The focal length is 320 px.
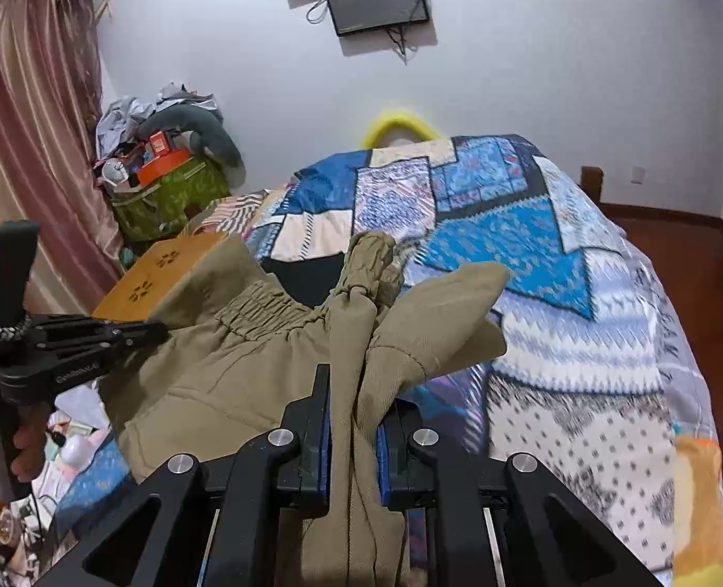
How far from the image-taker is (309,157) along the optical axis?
1530mm

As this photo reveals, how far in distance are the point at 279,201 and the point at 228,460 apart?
2.577 feet

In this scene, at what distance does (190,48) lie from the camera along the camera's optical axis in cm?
114.8

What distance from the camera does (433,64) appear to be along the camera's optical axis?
110.7 cm

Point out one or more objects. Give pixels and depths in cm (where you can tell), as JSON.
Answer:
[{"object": "patchwork bedspread", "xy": [540, 244], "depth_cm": 45.7}, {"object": "pants", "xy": [252, 369]}, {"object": "green bag", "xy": [169, 197], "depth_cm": 130.0}]

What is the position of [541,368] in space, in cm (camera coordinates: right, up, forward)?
(20.4, -8.3, 31.8)

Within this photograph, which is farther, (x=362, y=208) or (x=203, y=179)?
(x=203, y=179)

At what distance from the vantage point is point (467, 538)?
0.152 ft

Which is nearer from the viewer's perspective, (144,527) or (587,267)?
(144,527)

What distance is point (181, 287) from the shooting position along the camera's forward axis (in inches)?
9.89

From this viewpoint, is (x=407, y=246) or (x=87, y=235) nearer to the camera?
(x=407, y=246)

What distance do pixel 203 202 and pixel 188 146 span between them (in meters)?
0.315

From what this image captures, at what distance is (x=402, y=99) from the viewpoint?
49.11 inches

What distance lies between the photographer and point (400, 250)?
0.476 m

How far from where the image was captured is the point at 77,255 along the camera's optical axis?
46.01 inches

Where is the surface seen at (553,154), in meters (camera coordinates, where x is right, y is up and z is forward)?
(0.919, 0.660, 1.238)

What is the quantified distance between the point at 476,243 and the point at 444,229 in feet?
0.358

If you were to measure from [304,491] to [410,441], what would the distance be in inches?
1.23
